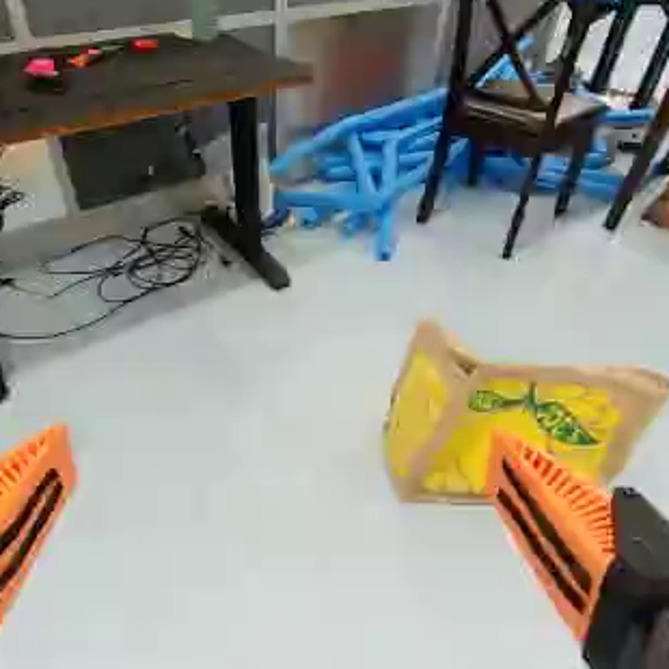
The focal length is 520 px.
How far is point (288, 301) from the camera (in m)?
1.64
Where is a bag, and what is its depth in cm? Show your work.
Location: (585, 415)
Edge pixels: (391, 405), (627, 457)
Span in the image = sqrt((627 - 391)**2 + (457 - 405)**2) = 242 px
True span ~ 47.5 cm
Distance = focal length * true span / span in the image = 520 * 47.5 / 242 = 102.1 cm
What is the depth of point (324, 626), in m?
0.93
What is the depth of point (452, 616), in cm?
94.2
